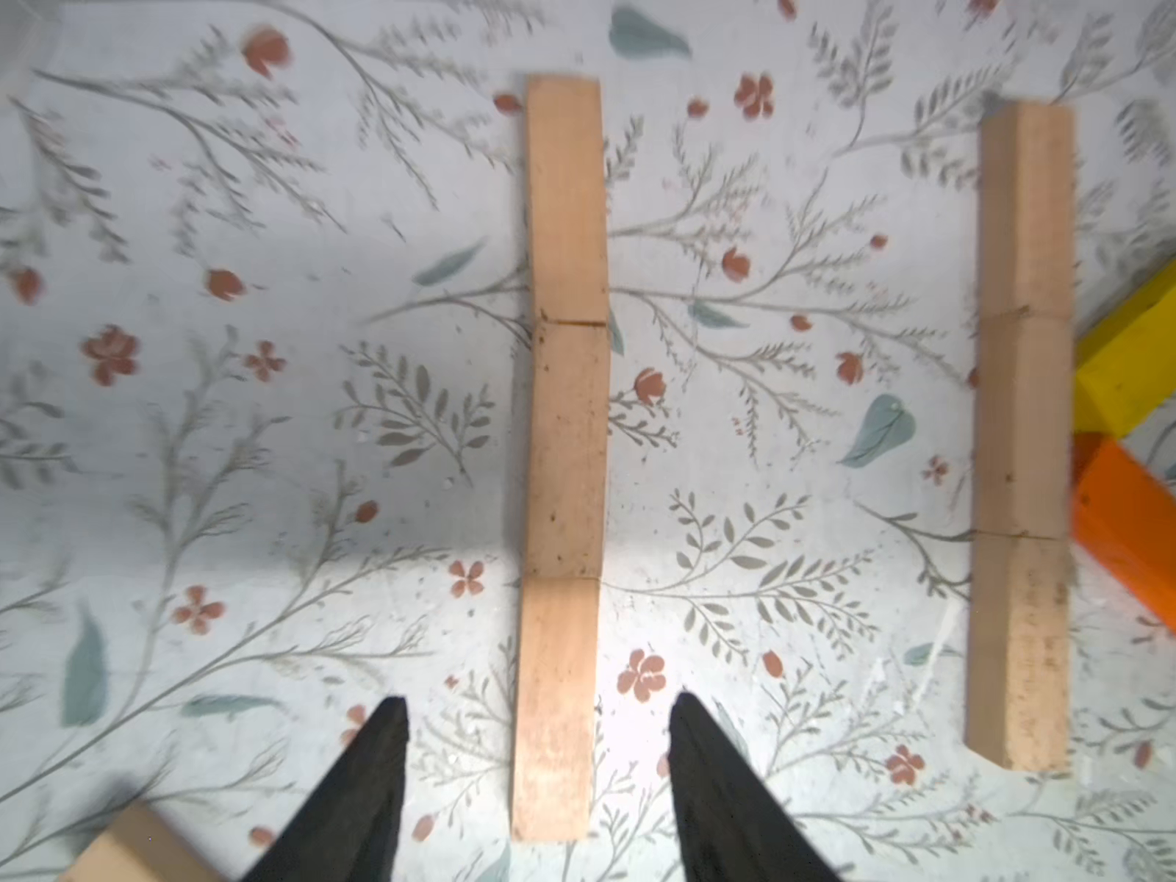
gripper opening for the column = 2.5 centimeters.
